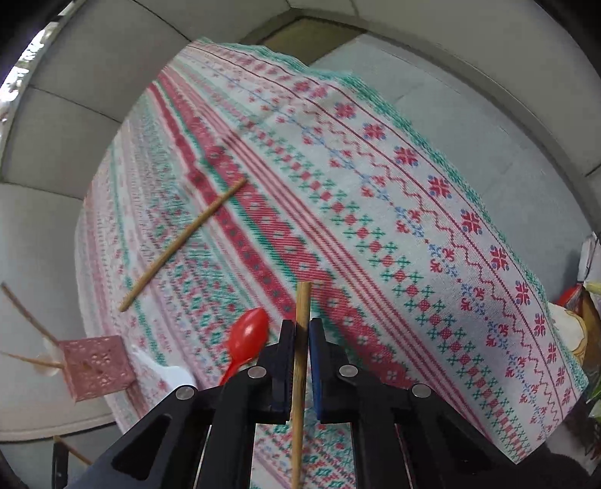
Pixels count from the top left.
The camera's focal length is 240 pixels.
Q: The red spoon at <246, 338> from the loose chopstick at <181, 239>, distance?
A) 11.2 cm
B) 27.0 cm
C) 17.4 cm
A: A
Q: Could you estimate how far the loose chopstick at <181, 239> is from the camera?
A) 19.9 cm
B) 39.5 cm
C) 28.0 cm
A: A
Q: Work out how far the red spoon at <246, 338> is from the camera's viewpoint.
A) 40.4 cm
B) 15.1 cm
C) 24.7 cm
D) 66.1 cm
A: B
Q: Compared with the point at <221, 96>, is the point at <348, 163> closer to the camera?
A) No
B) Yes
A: B
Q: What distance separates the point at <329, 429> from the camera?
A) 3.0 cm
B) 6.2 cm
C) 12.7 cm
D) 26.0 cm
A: C
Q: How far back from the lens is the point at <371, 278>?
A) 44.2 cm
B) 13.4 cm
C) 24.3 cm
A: B
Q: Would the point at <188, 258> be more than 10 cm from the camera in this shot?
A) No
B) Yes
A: B
